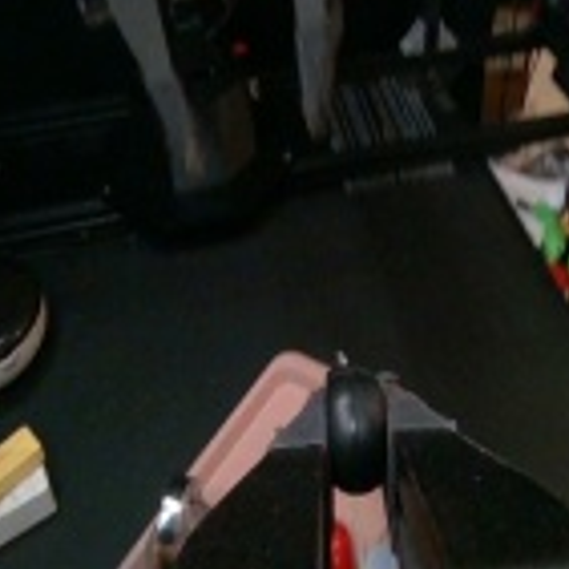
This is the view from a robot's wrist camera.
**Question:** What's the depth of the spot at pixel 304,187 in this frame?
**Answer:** about 670 mm

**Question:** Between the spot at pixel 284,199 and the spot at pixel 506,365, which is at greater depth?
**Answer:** the spot at pixel 284,199

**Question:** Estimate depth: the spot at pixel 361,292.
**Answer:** about 575 mm

